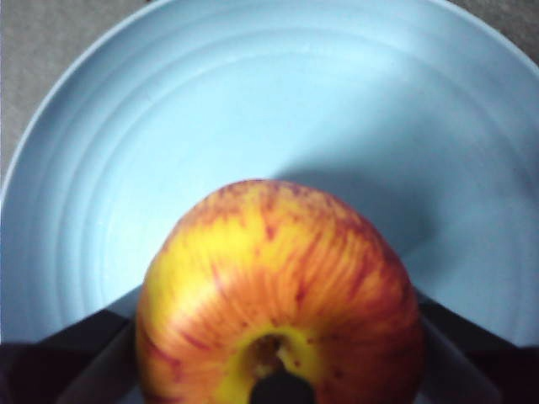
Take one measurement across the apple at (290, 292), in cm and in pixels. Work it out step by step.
Actual size ≈ 6.6 cm
Opposite edges: (141, 292), (413, 292)
Apparent size = 413 − 141 = 272 px
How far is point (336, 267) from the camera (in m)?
0.082
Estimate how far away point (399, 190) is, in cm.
13.1
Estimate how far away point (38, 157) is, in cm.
13.1
